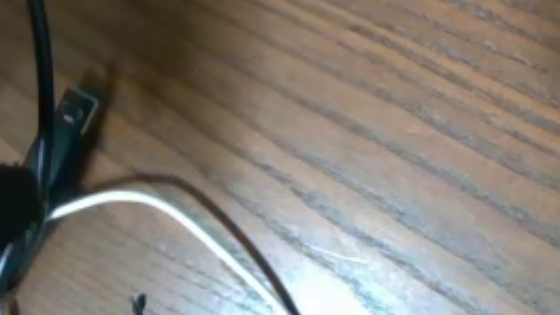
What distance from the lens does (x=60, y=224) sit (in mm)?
249

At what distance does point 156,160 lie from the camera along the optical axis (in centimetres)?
23.1

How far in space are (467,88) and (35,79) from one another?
148 mm

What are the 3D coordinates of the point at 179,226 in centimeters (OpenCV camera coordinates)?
(-3.1, 2.2, 23.0)

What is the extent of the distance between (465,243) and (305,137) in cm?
5.7

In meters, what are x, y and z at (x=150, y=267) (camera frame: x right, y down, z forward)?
(-0.042, 0.036, 0.235)

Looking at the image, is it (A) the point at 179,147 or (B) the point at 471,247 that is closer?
(B) the point at 471,247

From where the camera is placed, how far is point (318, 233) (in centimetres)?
21.0

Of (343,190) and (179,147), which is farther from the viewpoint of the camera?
(179,147)

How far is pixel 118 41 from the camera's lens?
0.23 metres

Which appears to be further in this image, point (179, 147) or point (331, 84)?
point (179, 147)

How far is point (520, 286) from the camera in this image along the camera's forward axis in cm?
18.7

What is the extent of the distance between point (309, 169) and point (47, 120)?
0.09 meters

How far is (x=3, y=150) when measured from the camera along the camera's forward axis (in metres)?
0.26

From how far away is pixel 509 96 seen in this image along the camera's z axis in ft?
0.61

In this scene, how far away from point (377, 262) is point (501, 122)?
0.180ft

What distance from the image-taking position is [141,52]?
231mm

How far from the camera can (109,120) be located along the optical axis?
238mm

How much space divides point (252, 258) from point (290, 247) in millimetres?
14

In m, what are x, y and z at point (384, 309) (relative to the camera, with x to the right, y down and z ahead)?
(0.031, 0.045, 0.204)

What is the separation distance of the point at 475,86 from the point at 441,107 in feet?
0.04
